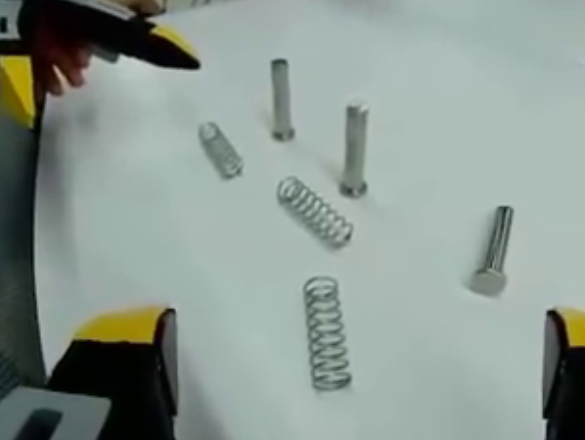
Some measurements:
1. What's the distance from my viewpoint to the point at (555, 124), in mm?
290 millimeters.
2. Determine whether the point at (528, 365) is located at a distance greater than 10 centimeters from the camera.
yes
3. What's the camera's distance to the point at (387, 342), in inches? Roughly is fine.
Somewhere near 7 inches.
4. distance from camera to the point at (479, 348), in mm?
163 millimeters, roughly.
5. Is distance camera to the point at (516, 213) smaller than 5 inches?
no
